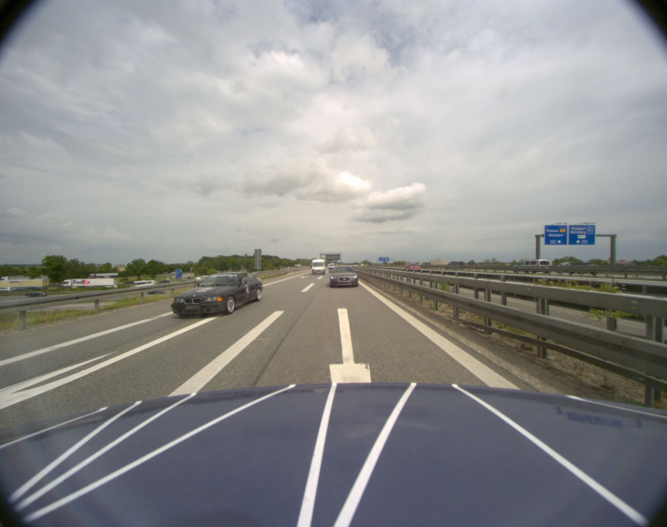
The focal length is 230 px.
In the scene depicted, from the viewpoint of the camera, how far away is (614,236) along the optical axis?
153 feet

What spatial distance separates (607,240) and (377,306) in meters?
62.1

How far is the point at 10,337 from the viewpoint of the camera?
20.7 feet

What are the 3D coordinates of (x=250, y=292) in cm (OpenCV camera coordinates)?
(-333, 104, 923)

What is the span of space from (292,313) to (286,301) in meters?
2.76

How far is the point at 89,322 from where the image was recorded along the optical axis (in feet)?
25.2

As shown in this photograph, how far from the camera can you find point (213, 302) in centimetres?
709

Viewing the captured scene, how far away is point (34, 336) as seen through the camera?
240 inches

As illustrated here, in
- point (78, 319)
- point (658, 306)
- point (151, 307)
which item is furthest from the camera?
point (151, 307)

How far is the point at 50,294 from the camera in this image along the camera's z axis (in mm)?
75057

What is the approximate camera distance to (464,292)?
5607 millimetres

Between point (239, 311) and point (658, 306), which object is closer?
point (658, 306)

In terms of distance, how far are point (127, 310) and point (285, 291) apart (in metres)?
7.61

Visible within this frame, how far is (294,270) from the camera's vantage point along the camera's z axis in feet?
159

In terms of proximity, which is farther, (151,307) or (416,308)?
(151,307)

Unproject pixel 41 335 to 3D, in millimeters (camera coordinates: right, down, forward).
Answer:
(-7704, 1827, 6153)

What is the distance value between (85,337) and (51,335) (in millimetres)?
1276

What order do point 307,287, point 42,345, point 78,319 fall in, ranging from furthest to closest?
point 307,287 → point 78,319 → point 42,345

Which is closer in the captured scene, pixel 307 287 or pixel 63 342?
pixel 63 342

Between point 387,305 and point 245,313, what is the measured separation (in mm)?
5382

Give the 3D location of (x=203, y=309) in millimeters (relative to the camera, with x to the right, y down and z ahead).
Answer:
(-3877, 1284, 6942)

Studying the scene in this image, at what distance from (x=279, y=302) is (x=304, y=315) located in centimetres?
333

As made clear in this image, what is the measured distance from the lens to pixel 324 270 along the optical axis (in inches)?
1398
